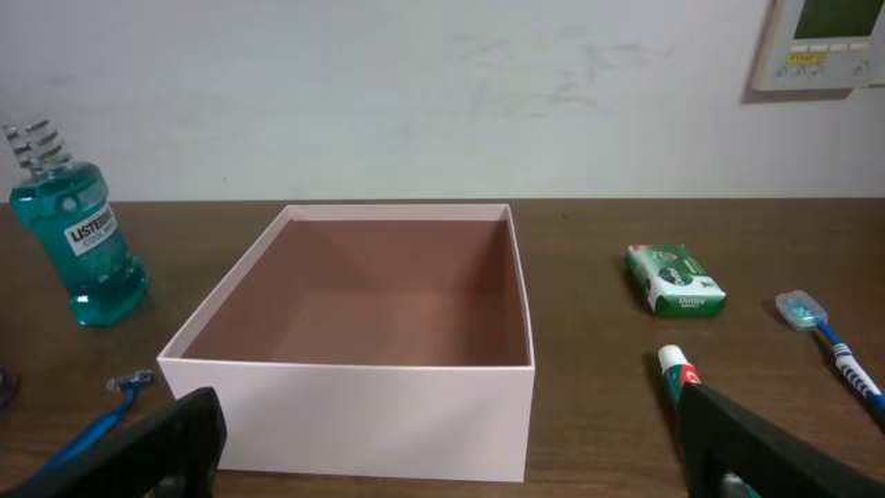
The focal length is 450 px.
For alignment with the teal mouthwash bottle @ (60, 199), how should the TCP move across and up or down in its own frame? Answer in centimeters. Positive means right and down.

-30.5, 4.2

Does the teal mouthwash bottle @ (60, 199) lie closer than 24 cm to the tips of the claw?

No.

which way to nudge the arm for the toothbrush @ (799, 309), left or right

right

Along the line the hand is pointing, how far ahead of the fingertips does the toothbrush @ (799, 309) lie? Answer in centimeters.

24.7

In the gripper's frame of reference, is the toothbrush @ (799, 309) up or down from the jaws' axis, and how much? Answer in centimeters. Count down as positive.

13.0

